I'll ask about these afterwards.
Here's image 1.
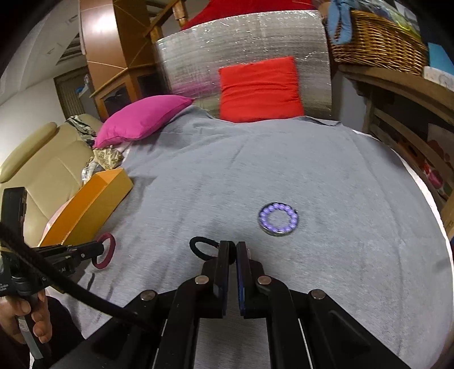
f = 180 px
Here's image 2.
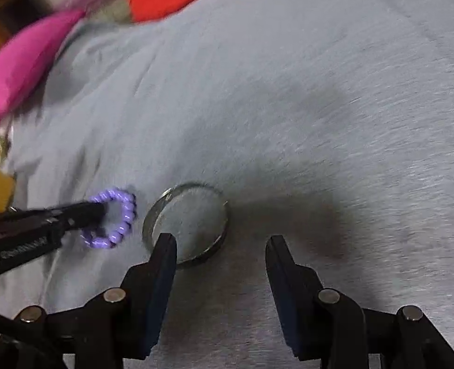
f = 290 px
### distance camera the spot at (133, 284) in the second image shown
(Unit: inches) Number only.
3

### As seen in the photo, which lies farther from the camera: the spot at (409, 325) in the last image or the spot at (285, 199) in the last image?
spot at (285, 199) in the last image

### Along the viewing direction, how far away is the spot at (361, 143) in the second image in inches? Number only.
6

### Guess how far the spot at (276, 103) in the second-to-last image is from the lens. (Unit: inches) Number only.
27

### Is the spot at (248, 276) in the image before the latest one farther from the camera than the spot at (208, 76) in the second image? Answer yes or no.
No

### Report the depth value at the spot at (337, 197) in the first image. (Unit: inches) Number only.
10

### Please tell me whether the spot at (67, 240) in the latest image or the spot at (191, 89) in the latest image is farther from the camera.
spot at (191, 89) in the latest image

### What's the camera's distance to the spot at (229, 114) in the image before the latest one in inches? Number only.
29

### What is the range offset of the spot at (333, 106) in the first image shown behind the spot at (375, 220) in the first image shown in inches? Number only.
22

